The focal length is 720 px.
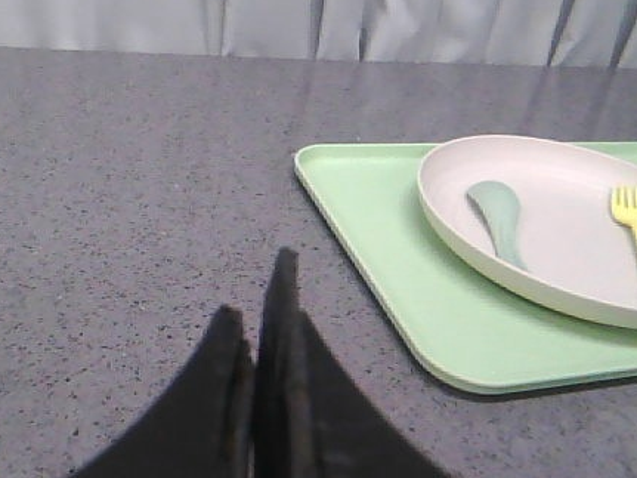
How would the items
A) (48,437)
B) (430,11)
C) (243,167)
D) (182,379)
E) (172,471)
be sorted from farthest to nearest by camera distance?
1. (430,11)
2. (243,167)
3. (48,437)
4. (182,379)
5. (172,471)

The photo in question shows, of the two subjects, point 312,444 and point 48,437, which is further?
point 48,437

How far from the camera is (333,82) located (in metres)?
0.75

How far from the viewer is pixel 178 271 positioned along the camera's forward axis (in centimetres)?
42.6

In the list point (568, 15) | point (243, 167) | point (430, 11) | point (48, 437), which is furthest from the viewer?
point (568, 15)

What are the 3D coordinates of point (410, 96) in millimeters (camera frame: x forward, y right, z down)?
(744, 94, -146)

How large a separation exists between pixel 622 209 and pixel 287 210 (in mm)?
258

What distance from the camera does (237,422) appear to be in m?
0.09

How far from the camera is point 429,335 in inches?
16.09

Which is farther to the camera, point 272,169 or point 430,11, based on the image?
point 430,11

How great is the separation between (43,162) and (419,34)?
1.580 ft

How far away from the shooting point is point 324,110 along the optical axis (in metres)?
0.68

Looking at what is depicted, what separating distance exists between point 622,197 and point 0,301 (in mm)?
454

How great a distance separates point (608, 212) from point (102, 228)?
37.5 centimetres

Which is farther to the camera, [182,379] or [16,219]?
[16,219]

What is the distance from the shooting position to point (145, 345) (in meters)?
0.37

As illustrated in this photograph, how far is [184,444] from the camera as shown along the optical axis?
0.07 meters

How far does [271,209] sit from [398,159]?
0.14m

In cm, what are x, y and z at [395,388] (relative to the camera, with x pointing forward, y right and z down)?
(37.3, 3.8, 7.5)

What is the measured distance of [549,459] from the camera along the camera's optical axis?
352 millimetres

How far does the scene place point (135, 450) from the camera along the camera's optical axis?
0.236ft

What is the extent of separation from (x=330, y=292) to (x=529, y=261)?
14.3 cm

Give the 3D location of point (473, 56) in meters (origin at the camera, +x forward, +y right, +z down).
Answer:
(0.873, 0.185, -0.218)
